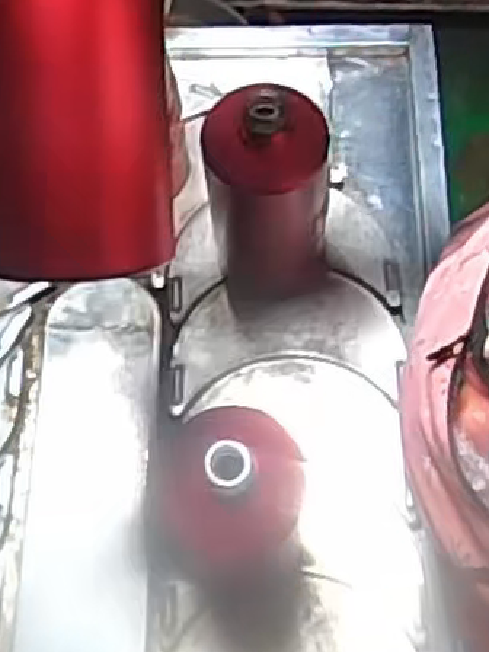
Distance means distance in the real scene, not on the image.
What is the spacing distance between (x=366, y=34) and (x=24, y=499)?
0.48 meters

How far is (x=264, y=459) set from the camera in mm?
756

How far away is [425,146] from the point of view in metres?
0.83

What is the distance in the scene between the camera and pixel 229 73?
0.88 m

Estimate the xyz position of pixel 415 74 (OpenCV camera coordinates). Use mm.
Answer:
(149, -218, 853)

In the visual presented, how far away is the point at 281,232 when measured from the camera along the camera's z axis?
799mm

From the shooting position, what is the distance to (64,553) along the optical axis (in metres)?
0.74

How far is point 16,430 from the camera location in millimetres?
771

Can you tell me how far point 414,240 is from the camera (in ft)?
2.64

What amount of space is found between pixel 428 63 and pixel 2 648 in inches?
21.95

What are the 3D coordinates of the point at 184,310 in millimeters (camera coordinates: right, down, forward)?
(-46, -13, 788)

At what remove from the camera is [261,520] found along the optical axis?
29.32 inches

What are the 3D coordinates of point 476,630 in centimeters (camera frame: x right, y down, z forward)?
(13.4, 17.2, 60.1)

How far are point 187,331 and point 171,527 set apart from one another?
0.14m

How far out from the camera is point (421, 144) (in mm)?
830
